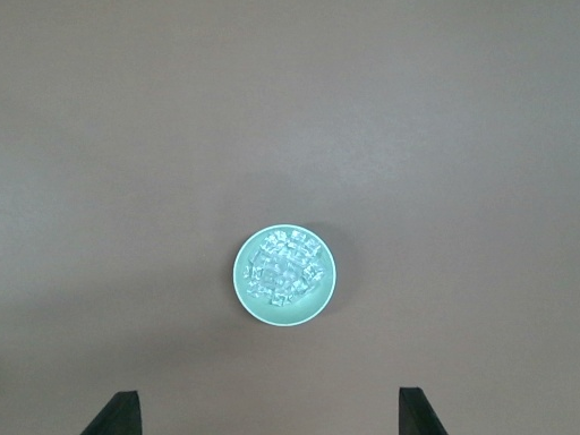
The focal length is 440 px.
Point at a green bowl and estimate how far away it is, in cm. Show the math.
Location: (295, 314)
Edges: (233, 275), (335, 275)
Size in pixels = 335 - 233 = 102 px
Real size ≈ 13.5 cm
Distance from the camera = focal length × real size / size in pixels = 440 × 13.5 / 102 = 58.2 cm
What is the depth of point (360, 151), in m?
0.614
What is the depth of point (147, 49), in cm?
59.5
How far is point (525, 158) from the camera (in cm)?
62.0
